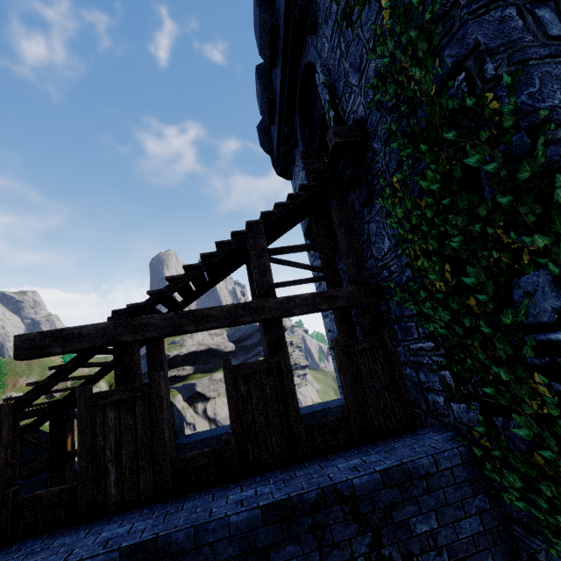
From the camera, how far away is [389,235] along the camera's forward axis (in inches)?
203

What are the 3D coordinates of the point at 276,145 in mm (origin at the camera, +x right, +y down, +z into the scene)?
(-174, -5936, 12375)

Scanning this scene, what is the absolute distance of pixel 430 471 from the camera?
11.8 ft

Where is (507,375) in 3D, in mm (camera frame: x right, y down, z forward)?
(2408, 1011, 2980)

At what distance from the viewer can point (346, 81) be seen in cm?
581

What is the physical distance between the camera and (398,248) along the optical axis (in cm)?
494

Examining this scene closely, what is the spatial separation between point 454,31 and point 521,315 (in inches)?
125

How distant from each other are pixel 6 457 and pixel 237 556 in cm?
339

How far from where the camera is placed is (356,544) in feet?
10.7

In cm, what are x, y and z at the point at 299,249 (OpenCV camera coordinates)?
(50, -82, 740)

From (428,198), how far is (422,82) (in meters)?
1.49

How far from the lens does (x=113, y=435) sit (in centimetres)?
402

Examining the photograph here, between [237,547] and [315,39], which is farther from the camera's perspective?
[315,39]

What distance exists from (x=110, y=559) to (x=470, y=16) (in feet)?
22.5

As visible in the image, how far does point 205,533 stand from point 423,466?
2734mm

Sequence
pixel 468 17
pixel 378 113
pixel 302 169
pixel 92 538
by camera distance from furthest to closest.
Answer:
1. pixel 302 169
2. pixel 378 113
3. pixel 92 538
4. pixel 468 17

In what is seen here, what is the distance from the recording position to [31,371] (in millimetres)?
74688

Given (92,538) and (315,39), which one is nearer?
(92,538)

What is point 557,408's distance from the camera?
2.65 metres

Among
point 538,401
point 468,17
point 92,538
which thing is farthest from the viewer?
point 92,538

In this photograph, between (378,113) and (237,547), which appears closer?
(237,547)

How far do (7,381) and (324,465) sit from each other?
98.8 meters

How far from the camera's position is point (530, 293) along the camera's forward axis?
272 centimetres
